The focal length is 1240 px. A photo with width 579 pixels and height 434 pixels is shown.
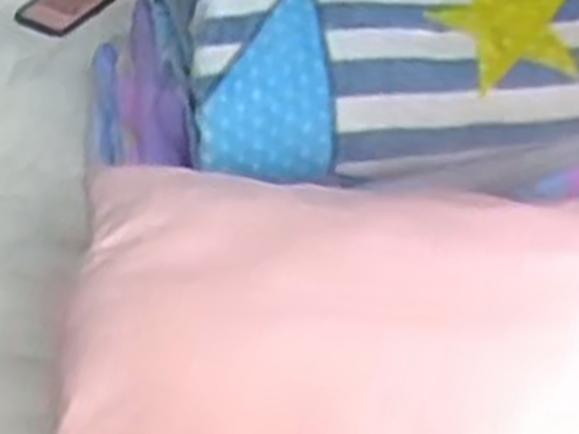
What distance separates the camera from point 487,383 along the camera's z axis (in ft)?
2.777

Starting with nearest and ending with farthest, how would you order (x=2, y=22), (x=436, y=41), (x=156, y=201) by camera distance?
(x=156, y=201) → (x=436, y=41) → (x=2, y=22)

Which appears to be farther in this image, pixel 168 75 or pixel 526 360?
pixel 168 75

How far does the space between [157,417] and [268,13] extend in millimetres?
374

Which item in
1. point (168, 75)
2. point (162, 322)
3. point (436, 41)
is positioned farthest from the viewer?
point (168, 75)

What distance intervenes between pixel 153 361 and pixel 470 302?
22.5 cm

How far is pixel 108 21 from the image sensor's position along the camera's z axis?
1.336 metres

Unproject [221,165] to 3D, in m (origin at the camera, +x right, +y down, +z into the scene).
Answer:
(-0.055, -0.041, 1.005)

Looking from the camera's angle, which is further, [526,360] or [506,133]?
[506,133]

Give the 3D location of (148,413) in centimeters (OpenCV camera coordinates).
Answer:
(-9.3, 12.9, 80.9)

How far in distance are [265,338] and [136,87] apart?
1.455ft

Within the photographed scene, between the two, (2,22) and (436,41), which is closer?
(436,41)

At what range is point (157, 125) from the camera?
1166 mm

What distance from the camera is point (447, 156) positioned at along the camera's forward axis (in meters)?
1.061

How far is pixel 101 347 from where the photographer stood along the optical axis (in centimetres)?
83.3

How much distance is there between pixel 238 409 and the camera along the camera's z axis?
0.821 metres

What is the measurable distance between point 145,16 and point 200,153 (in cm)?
21.4

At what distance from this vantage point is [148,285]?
0.854 metres

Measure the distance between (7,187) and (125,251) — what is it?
35.0 cm

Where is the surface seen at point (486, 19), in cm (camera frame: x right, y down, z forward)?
(16.5, -16.5, 104.4)

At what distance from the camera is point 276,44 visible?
1003mm

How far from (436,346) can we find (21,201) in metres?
0.523

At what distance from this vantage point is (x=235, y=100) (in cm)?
99.4
